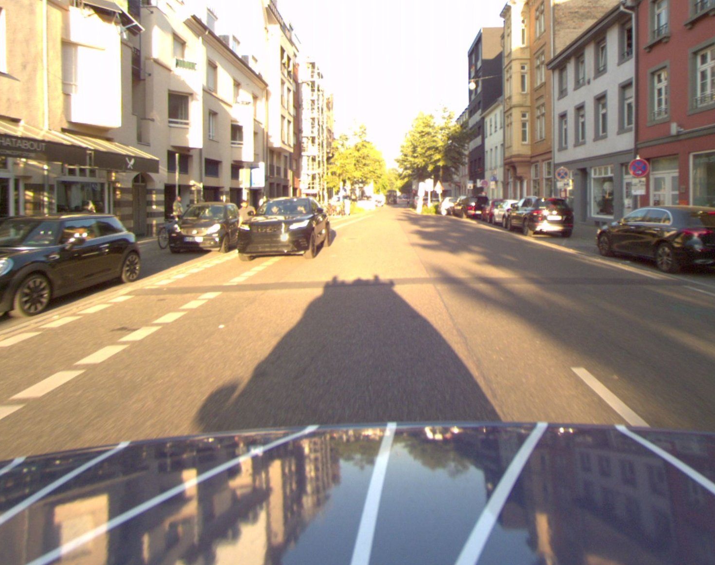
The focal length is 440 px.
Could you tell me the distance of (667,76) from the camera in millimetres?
14652

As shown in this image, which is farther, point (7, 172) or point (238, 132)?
point (238, 132)

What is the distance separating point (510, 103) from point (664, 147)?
1755 cm

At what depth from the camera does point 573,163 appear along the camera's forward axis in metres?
23.0

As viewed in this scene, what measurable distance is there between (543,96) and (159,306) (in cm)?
2742

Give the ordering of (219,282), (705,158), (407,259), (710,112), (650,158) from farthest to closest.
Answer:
(650,158) → (705,158) → (710,112) → (407,259) → (219,282)

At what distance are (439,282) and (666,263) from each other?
5007mm

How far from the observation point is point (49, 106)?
1288 centimetres

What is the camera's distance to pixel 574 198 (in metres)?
25.7

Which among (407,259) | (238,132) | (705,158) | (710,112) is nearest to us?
(407,259)

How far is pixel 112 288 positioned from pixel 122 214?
8.61 metres

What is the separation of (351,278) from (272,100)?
30.0 meters

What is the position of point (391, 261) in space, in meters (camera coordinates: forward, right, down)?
(11.40, 0.89, -0.56)

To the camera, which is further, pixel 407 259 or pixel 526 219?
pixel 526 219

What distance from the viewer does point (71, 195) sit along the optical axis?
1476 centimetres

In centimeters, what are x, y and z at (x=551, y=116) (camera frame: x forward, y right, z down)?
(2574, 1221, -1034)

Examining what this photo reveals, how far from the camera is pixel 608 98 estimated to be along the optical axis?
60.9 ft

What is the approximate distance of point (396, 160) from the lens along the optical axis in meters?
63.5

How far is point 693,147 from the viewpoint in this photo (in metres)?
13.4

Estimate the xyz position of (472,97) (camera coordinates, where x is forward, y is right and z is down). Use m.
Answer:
(51.16, 14.34, -22.86)

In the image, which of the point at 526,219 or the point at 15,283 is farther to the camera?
the point at 526,219

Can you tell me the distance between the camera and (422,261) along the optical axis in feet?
36.8

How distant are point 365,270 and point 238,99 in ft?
76.3
